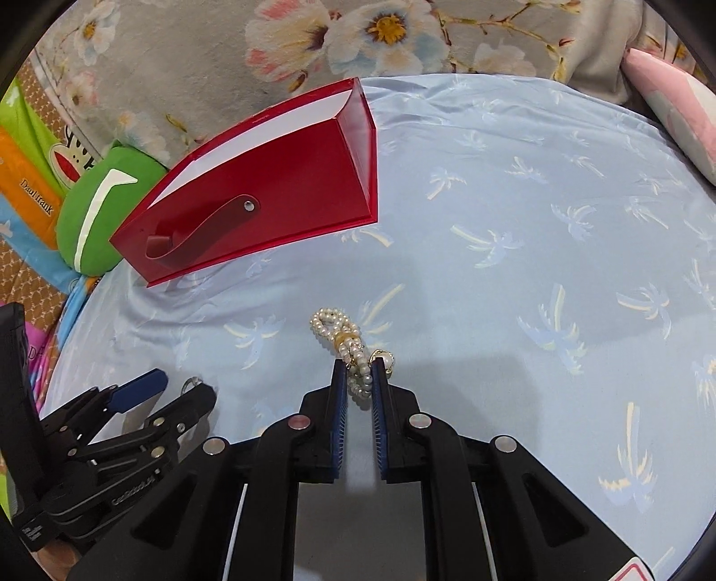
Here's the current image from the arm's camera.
How far away from the viewer does point (339, 65) sit? Give it in m.
=> 0.371
How far from the camera would you say point (357, 323) is? Give it in m.
=> 0.161
In three-dimensional space, how far apart are point (537, 283) and point (479, 353)? Give it in m.
=> 0.060
From the viewpoint of this shot, is point (479, 353) under 0.07 meters away? (yes/no)
=> no
